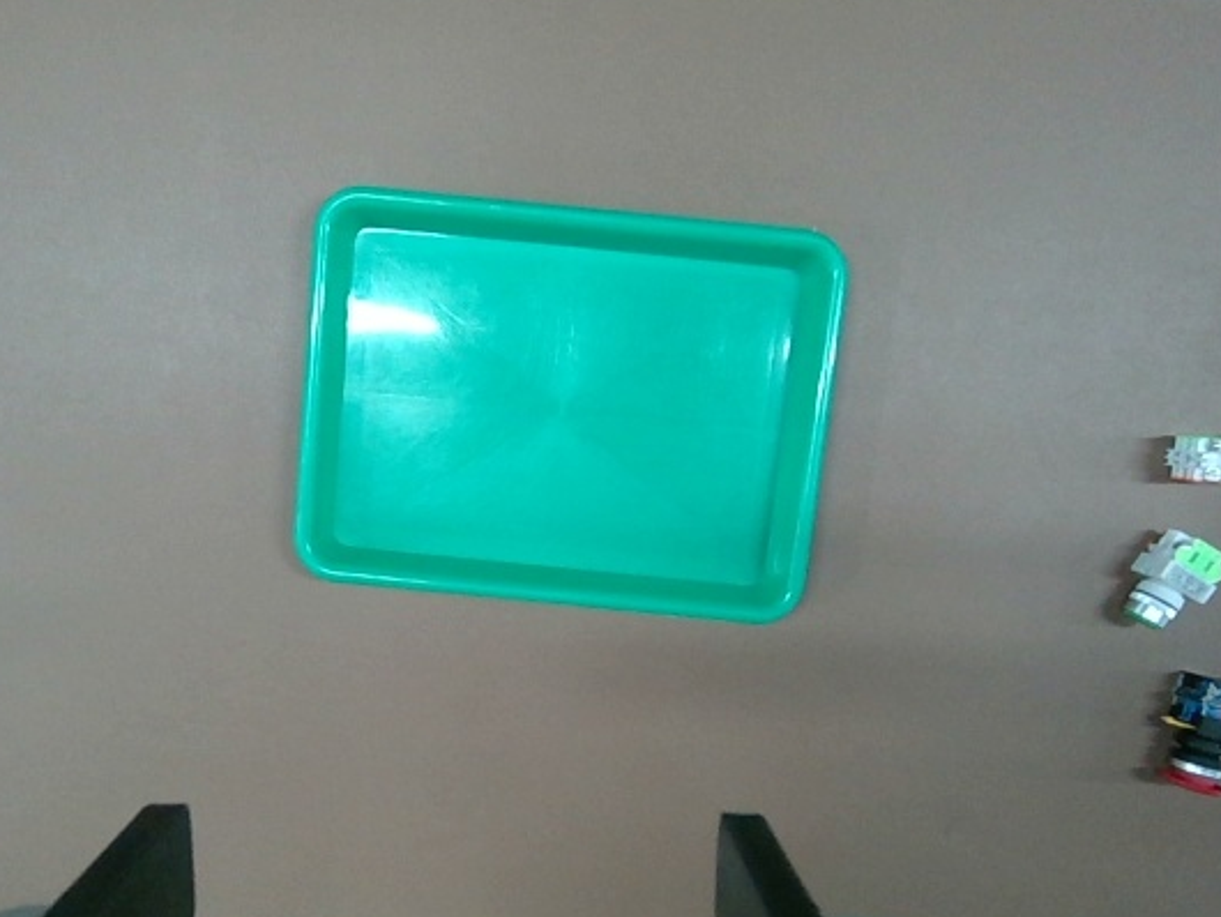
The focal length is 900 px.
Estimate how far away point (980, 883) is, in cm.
64.2
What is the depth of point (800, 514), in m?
0.579
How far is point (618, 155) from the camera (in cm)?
57.4
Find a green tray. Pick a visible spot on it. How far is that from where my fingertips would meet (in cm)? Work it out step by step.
Where the fingertips would meet: at (455, 865), depth ≈ 16.4 cm
Green tray: at (567, 404), depth ≈ 59.6 cm
Ahead = object depth - fingertip depth = 59.6 - 16.4 = 43.2 cm
Right of the fingertips ≈ 4.8 cm
Down from the fingertips ≈ -14.5 cm
Total distance = sqrt(ahead^2 + right^2 + down^2) = sqrt(43.2^2 + 4.8^2 + (-14.5)^2) = 45.8 cm
